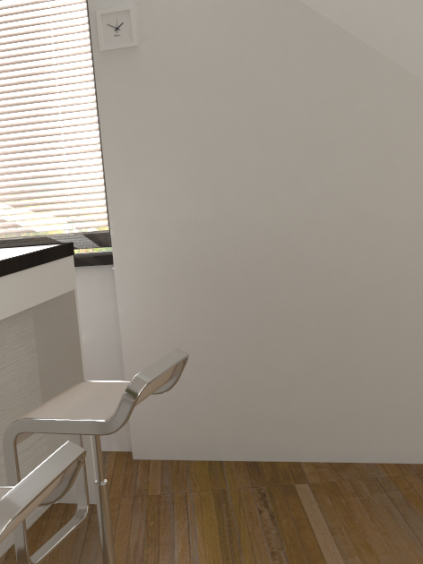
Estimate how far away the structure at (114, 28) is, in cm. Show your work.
Edge pixels: (115, 9), (118, 48)
Physical size ≈ 18.2 cm
Apparent size = √((118 − 115)² + (48 − 9)²) = 39 px
Focal length ≈ 790 px
Depth = focal length × physical size / apparent size = 790 × 18.2 / 39 = 368.7 cm
